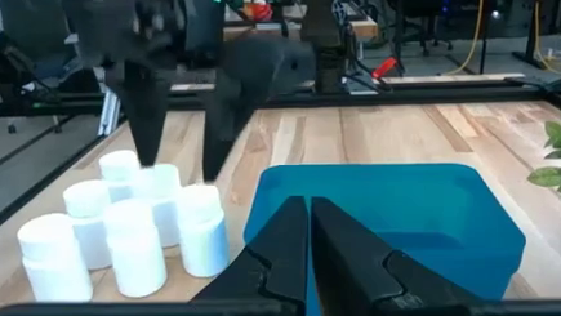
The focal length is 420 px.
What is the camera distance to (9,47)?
76.8cm

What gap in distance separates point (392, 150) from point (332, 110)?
0.184 metres

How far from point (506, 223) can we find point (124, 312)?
0.328 meters

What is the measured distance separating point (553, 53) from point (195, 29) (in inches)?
202.71

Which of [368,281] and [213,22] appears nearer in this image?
[368,281]

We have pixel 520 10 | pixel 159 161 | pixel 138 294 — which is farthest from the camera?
pixel 520 10

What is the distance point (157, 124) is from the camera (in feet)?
1.153

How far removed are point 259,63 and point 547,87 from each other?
668 millimetres

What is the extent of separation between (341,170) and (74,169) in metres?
0.386

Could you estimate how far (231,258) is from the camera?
1.253 feet

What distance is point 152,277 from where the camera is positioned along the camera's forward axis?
340 millimetres

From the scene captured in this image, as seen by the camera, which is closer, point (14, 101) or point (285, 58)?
point (285, 58)

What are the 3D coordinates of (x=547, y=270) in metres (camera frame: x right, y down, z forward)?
(0.218, 0.092, 0.346)

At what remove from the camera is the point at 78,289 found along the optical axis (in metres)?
0.328

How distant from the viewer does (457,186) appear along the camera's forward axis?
37.7 centimetres

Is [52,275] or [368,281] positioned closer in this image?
[368,281]

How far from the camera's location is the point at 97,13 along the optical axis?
0.263 meters

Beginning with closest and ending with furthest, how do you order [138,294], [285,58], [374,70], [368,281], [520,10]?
[368,281], [285,58], [138,294], [374,70], [520,10]

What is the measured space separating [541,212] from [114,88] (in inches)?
16.41

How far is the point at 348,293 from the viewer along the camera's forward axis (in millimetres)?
70

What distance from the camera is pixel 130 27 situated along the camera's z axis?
262mm

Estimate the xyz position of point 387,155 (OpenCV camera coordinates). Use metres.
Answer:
(0.142, -0.004, 0.561)

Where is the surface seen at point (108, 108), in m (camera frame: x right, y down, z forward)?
(-0.297, -0.085, 0.723)
